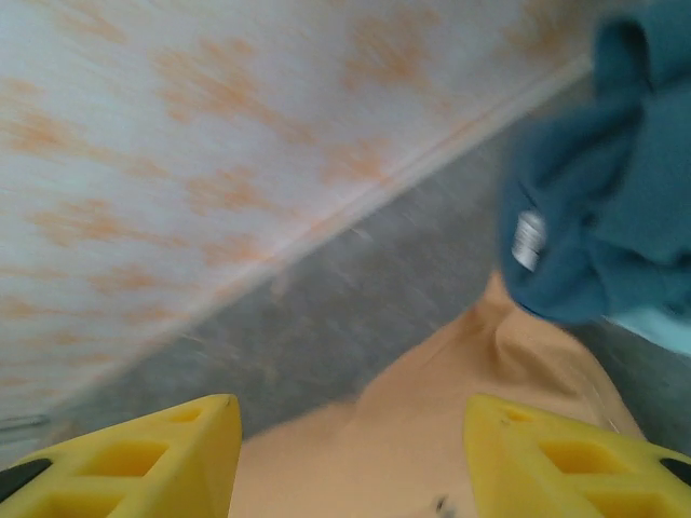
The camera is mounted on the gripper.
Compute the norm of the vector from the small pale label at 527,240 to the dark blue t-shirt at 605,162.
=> I'd say 4 cm.
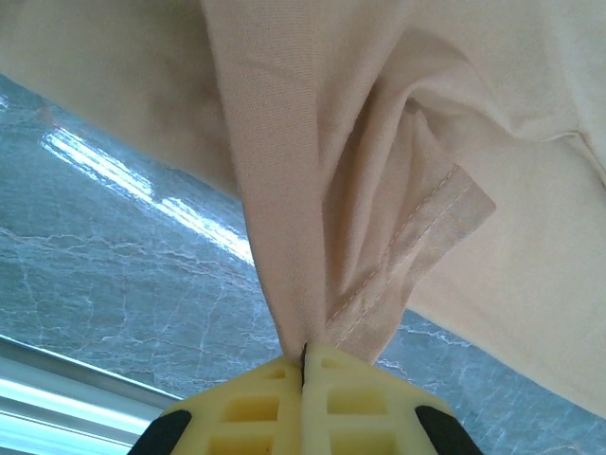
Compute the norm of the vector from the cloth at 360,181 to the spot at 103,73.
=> I'd say 9 cm.
